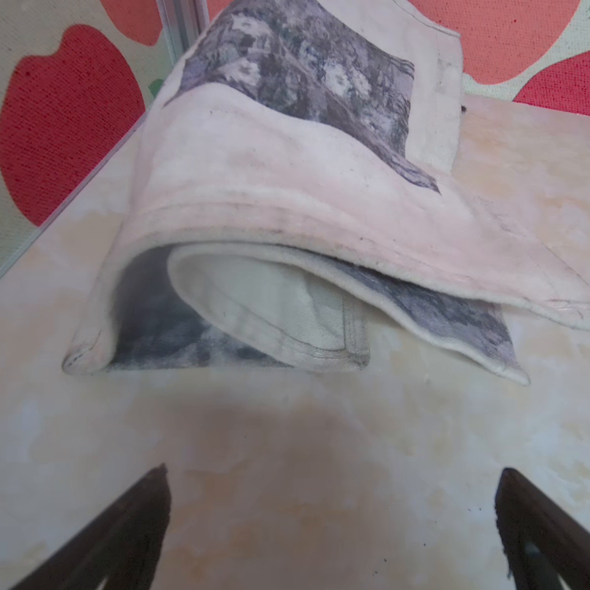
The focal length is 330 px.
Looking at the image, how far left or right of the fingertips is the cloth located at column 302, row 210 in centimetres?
1.1 cm left
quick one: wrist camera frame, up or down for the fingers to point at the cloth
up
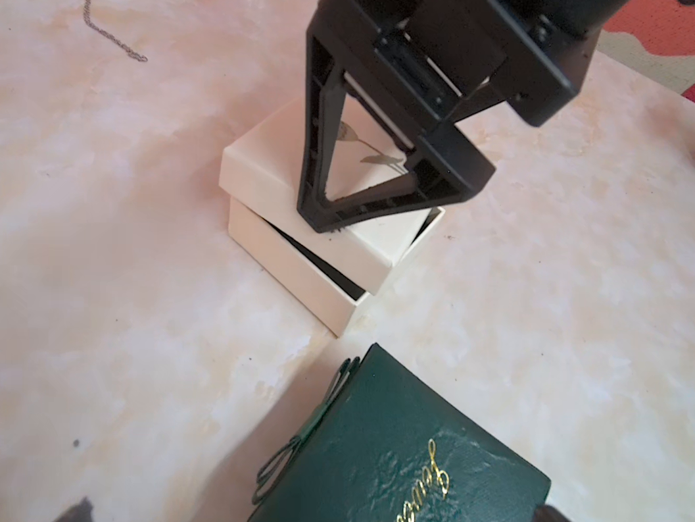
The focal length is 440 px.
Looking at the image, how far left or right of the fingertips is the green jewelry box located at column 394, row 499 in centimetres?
2.9 cm right
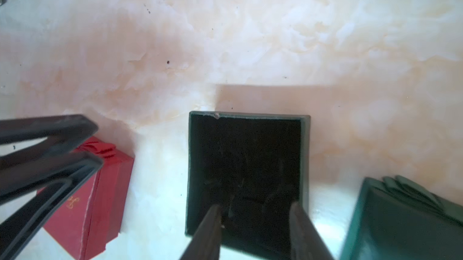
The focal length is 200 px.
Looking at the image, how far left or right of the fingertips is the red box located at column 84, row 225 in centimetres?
14.5 cm left
